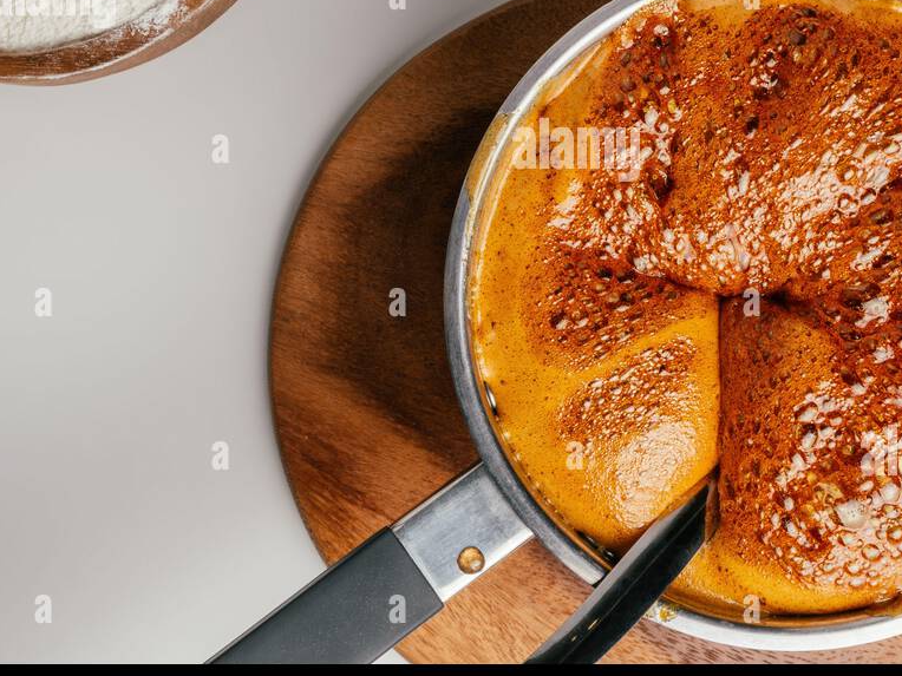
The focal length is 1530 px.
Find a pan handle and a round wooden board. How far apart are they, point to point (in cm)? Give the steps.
Pan handle: pixel (391, 581), depth ≈ 36.3 cm
Round wooden board: pixel (398, 367), depth ≈ 45.6 cm
Difference in the image plane ≈ 4.2 cm
Depth difference = 45.6 − 36.3 = 9.3 cm
Total distance = √(difference in the image plane² + depth difference²) = √(4.2² + 9.3²) = 10.2 cm
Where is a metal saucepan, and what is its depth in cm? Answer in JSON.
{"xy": [499, 492], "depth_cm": 37.6}
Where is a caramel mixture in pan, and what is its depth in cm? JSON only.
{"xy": [795, 295], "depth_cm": 37.6}
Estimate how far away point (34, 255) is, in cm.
48.7
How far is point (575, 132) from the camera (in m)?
0.38
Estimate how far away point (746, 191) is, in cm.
36.7
